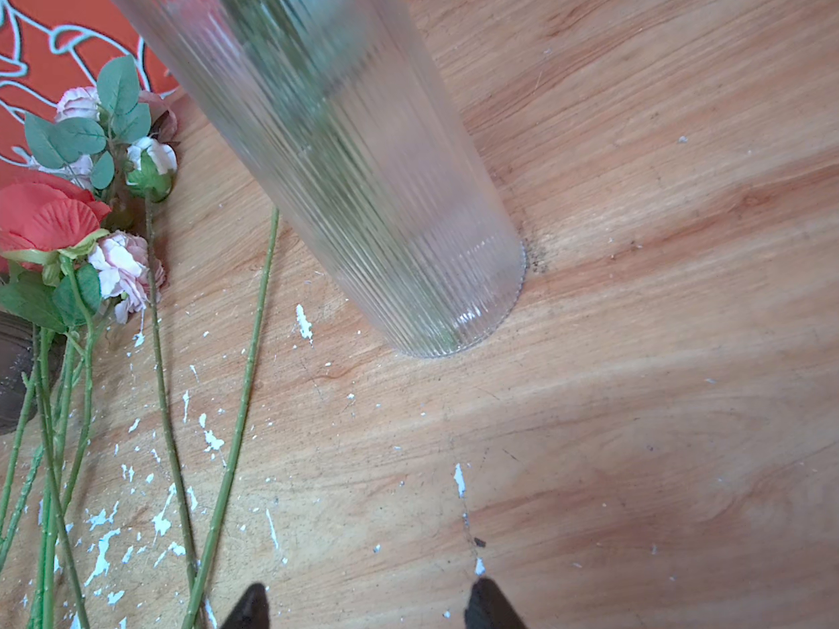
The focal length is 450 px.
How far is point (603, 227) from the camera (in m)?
0.21
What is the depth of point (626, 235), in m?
0.21
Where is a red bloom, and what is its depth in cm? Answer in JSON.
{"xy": [48, 212], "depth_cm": 34.7}
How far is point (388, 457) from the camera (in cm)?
22.2
